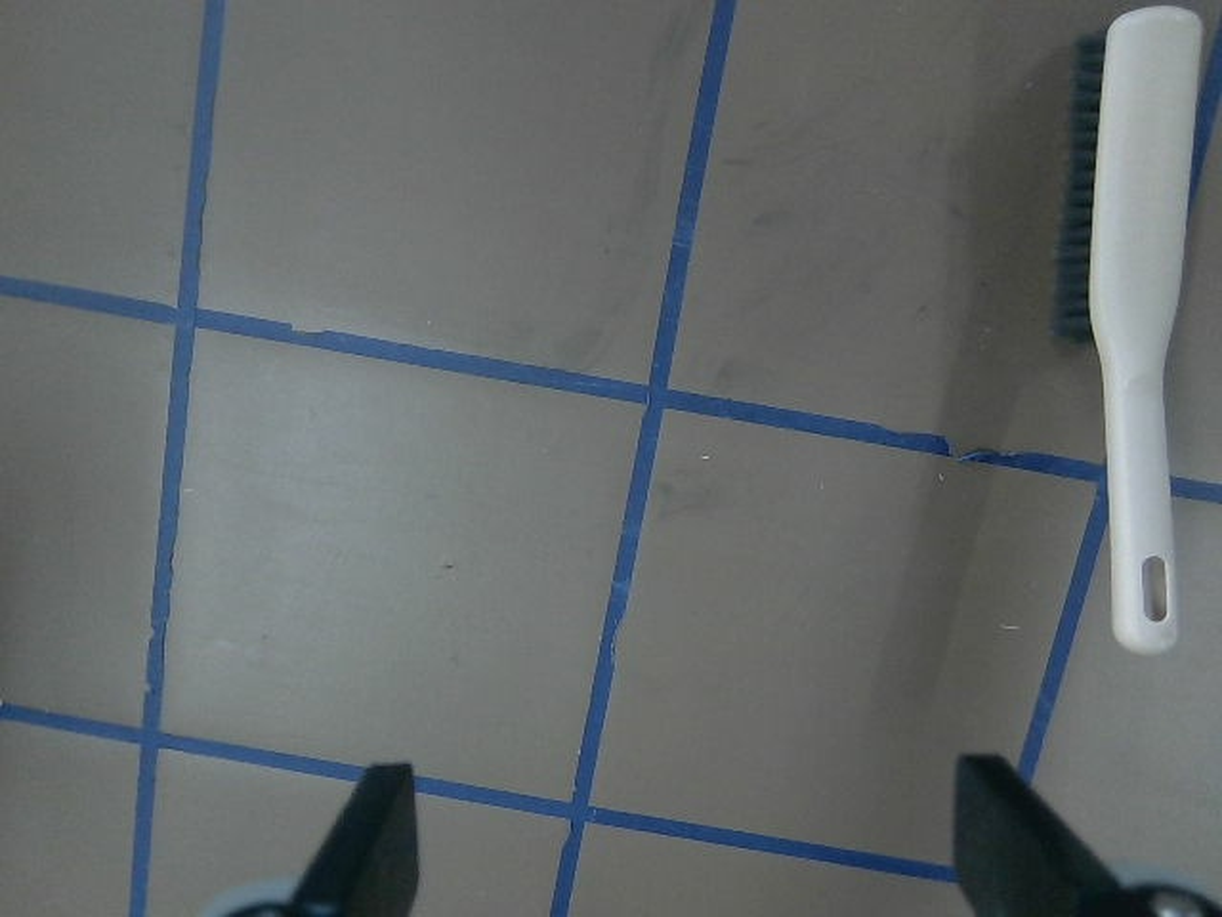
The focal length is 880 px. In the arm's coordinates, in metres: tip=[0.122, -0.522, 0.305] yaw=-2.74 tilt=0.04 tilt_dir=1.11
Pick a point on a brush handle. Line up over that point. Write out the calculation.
Brush handle: pixel (1152, 58)
Spot straight below the gripper: (658, 499)
Offset right in the image: about 0.210 m
Offset up in the image: about 0.197 m
Image right, in the arm's axes = (cos(yaw), sin(yaw)) = (cos(-2.74), sin(-2.74)) = (-0.920, -0.391)
Image up, in the arm's axes = (-sin(yaw), cos(yaw)) = (0.391, -0.920)
Move = offset right * image right + offset up * image up = 0.210 * (-0.920, -0.391) + 0.197 * (0.391, -0.920) = (-0.116, -0.263) m
New position = tip + move = (0.122, -0.522) + (-0.116, -0.263) = (0.006, -0.785) m
Length of the move = sqrt((-0.116)^2 + (-0.263)^2) = 0.287 m
Lined up before the move (within 0.02 m)? 0.287 >= 0.02, so no
